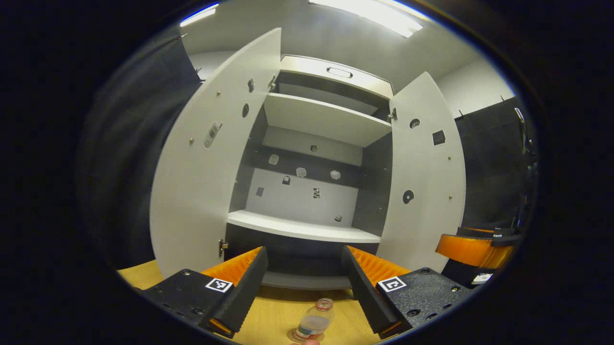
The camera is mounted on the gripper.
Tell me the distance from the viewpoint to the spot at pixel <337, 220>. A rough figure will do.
Somewhere near 682 mm.
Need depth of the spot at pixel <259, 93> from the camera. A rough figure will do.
Roughly 357 mm.
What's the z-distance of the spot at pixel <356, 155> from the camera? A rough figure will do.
The camera is 720 mm from the spot at pixel <356, 155>.
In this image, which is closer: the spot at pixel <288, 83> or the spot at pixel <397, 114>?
Going with the spot at pixel <397, 114>.
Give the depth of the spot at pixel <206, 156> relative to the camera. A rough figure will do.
Approximately 210 mm.
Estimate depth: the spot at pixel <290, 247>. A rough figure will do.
The camera is 599 mm from the spot at pixel <290, 247>.
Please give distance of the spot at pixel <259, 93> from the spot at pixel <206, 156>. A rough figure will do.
approx 269 mm
